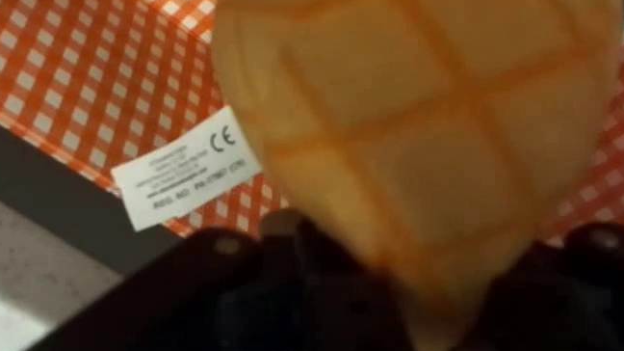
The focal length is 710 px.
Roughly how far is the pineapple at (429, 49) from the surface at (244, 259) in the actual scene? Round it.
5 cm
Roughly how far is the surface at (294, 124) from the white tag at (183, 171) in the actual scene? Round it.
6 cm
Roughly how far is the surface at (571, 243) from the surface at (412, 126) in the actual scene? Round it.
4 cm
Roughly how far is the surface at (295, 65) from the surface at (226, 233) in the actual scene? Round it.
3 cm
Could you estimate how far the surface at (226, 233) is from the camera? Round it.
13 cm
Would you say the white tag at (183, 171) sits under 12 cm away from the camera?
nope
